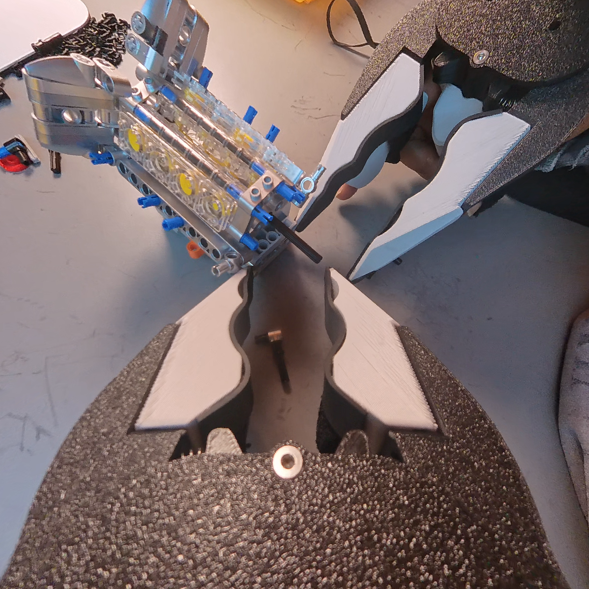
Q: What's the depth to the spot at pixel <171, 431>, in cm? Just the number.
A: 6.1
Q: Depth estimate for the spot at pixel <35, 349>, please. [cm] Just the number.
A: 13.3
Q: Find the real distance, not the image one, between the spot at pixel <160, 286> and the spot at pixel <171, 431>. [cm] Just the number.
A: 11.6
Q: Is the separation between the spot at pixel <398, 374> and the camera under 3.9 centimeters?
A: no
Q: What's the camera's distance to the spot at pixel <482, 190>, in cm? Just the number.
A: 12.1
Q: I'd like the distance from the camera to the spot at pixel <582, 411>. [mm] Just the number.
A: 160
